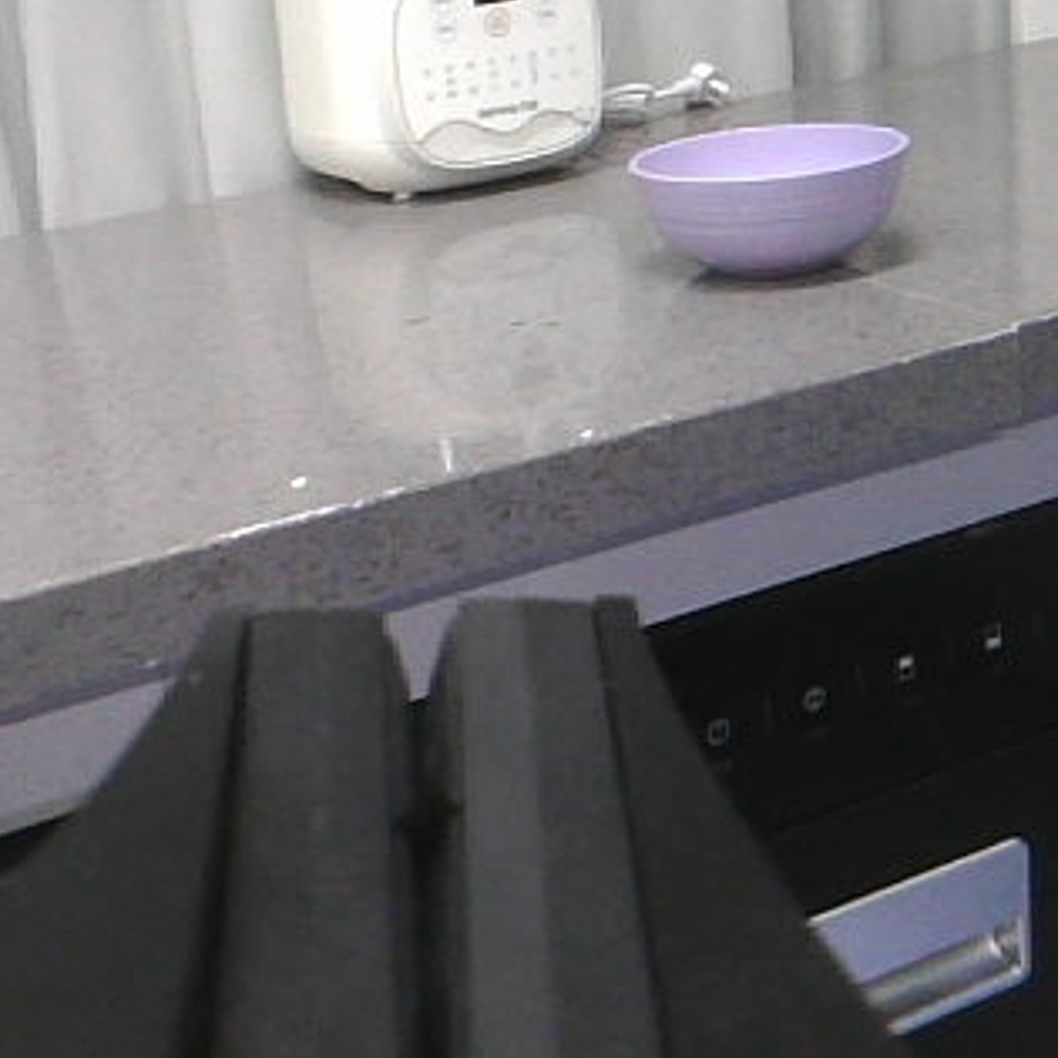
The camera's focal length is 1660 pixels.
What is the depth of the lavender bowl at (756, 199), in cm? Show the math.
True size ≈ 11.6 cm
Edge pixels: (643, 199), (891, 199)
Size in pixels = 891 - 643 = 248 px
Depth = focal length · true size / size in pixels = 1660 · 11.6 / 248 = 77.6 cm
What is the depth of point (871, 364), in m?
0.674
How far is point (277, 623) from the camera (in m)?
0.112
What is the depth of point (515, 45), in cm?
107.4
